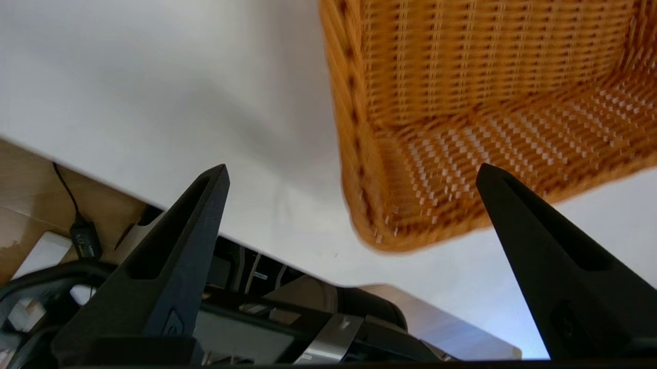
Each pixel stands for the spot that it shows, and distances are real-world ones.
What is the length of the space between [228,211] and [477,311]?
1.104ft

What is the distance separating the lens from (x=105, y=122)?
0.180 m

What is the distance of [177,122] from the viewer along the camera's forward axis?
19.2cm

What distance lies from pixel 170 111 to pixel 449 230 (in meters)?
0.175

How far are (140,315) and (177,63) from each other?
15.4 cm

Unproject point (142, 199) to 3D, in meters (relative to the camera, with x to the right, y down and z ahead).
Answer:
(-0.120, 0.006, 0.208)

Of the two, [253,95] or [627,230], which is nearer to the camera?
[253,95]

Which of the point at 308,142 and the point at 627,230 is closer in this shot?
the point at 308,142

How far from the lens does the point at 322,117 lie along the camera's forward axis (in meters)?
0.219

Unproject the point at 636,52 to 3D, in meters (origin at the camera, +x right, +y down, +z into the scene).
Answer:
(0.235, -0.106, 0.255)

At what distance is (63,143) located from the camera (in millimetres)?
178

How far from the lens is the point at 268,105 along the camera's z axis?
204 mm

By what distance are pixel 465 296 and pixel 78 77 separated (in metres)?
0.399

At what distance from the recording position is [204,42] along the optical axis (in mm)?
177

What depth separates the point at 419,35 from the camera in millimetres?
206

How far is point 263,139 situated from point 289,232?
0.080 m

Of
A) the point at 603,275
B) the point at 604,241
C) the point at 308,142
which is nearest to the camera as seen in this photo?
the point at 603,275

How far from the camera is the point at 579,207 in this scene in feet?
1.206

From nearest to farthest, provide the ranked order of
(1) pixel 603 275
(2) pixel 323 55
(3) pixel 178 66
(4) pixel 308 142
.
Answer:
(1) pixel 603 275 → (3) pixel 178 66 → (2) pixel 323 55 → (4) pixel 308 142

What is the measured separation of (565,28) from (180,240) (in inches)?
11.23

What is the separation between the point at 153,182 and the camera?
8.04 inches

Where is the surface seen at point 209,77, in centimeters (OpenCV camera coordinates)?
(-7.0, -6.3, 18.6)

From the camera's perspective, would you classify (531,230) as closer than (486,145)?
Yes
